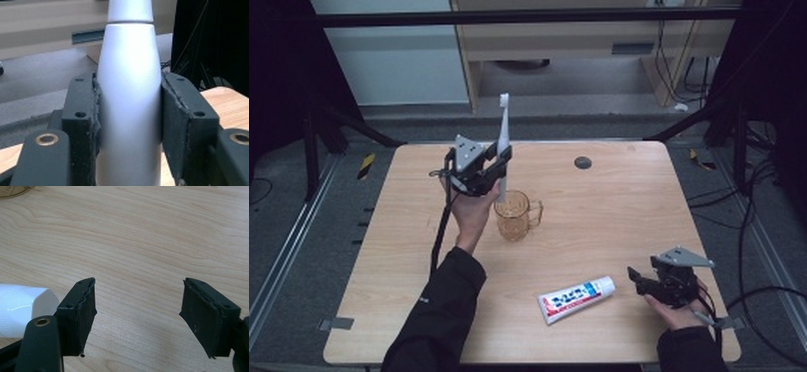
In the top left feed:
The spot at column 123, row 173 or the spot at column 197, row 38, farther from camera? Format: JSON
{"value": "spot at column 197, row 38"}
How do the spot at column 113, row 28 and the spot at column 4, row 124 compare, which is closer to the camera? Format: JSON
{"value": "spot at column 113, row 28"}
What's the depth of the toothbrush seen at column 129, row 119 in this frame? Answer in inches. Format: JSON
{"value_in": 3.7}
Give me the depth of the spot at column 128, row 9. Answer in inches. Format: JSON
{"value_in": 3.7}
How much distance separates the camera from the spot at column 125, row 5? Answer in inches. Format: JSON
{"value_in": 3.7}
